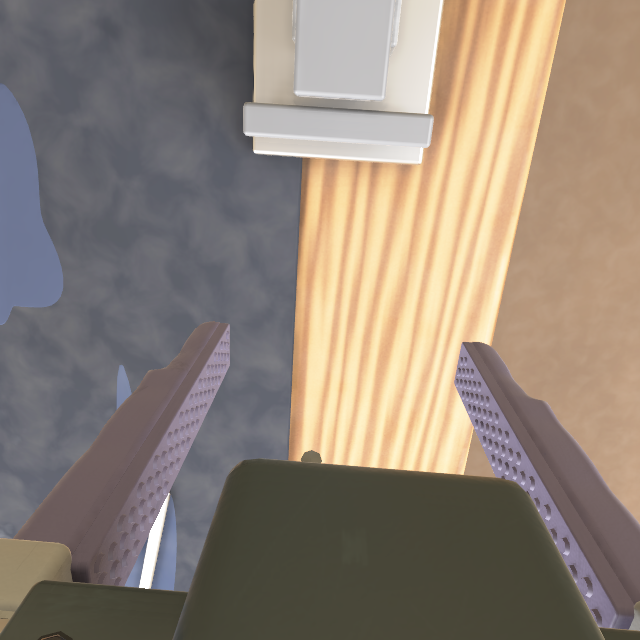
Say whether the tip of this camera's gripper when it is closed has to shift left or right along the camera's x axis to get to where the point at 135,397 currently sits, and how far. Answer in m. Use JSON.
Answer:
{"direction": "left", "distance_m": 0.054}

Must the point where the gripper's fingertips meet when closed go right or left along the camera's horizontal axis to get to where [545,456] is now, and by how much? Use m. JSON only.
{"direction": "right", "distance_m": 0.042}

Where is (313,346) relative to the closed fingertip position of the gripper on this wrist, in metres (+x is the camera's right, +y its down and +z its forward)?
(-0.015, 0.015, 0.312)

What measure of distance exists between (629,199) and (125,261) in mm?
1131

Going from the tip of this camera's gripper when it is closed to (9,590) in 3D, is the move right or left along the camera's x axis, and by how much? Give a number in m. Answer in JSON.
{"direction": "left", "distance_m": 0.051}

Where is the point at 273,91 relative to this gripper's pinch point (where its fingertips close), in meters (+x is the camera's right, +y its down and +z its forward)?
(-0.045, -0.190, 0.201)

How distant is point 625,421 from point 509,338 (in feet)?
1.396

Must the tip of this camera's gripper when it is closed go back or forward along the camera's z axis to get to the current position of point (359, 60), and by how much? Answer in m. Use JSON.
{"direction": "forward", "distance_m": 0.108}

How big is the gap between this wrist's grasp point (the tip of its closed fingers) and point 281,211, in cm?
28.3

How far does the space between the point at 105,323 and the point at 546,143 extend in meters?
1.013

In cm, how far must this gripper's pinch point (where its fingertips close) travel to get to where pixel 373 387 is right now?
33.5

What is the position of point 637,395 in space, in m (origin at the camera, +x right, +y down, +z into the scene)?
(0.857, 0.204, 1.277)

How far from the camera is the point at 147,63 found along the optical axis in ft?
1.270

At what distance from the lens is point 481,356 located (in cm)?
15.2

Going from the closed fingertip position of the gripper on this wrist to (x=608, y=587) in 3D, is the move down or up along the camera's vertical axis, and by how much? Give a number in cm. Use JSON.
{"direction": "down", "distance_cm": 3.1}

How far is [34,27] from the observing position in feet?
1.253

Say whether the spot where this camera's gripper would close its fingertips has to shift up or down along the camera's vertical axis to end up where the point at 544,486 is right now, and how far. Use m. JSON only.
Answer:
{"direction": "down", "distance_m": 0.022}

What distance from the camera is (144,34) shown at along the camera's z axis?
380mm

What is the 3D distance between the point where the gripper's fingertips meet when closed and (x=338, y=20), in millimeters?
209

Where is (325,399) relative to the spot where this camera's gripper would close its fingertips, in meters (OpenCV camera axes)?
(-0.002, 0.072, 0.334)
